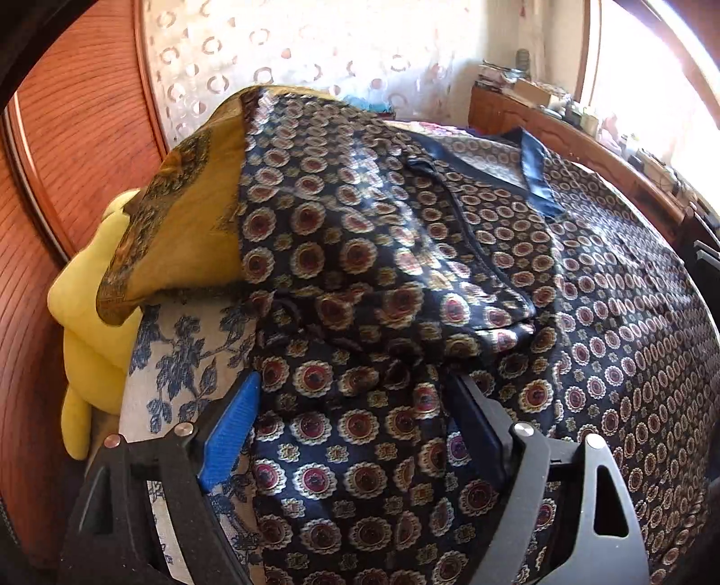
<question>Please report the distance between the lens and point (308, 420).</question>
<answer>10.8 centimetres</answer>
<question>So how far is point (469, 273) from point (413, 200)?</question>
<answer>8.0 centimetres</answer>
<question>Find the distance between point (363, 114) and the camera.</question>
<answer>25.0 centimetres</answer>
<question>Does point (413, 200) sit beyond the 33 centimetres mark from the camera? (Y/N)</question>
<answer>N</answer>
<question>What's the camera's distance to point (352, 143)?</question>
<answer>20.2 centimetres</answer>
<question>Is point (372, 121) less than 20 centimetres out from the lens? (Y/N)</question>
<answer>N</answer>
